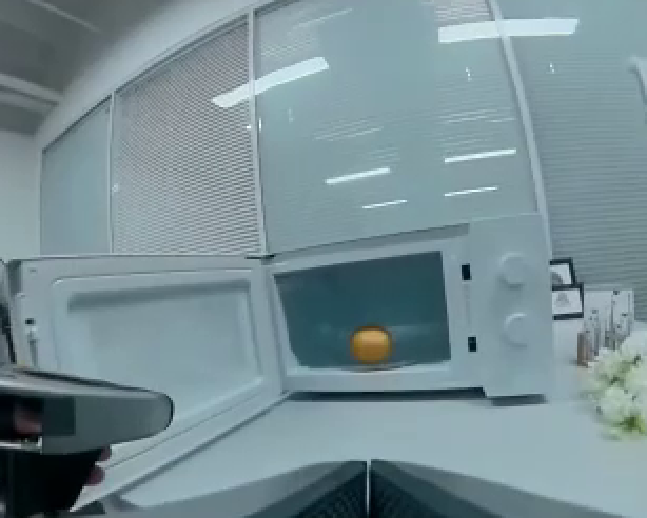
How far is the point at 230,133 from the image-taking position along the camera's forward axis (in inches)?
57.58

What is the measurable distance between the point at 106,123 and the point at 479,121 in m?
2.186

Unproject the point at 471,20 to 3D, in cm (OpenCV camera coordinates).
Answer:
(54.5, -97.3, 105.6)

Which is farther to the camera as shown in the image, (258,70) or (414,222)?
(258,70)

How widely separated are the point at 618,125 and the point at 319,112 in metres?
1.143

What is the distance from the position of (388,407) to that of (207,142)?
1.497 meters

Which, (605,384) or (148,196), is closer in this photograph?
(605,384)

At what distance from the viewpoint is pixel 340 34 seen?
126.7 centimetres

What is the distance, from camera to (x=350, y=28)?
4.104ft

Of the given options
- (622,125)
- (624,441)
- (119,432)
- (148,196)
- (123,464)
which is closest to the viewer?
(119,432)

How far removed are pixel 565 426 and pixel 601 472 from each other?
96 millimetres

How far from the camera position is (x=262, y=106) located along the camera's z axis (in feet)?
4.582

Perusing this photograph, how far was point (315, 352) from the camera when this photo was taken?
57.5 cm

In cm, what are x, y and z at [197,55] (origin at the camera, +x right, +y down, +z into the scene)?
(-69.9, -111.0, 159.7)

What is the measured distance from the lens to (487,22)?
1030mm

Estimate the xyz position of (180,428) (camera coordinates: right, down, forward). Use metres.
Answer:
(-0.180, 0.199, 0.342)

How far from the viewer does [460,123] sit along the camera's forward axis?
1061 millimetres

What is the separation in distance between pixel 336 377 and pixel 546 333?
0.318 meters

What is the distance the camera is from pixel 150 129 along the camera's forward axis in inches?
67.04

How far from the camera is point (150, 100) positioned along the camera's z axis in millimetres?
1727

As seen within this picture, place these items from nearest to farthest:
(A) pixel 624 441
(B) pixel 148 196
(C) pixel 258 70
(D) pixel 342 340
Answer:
(A) pixel 624 441, (D) pixel 342 340, (C) pixel 258 70, (B) pixel 148 196

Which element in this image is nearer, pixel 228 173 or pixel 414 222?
pixel 414 222

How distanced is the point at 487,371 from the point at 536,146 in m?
0.957
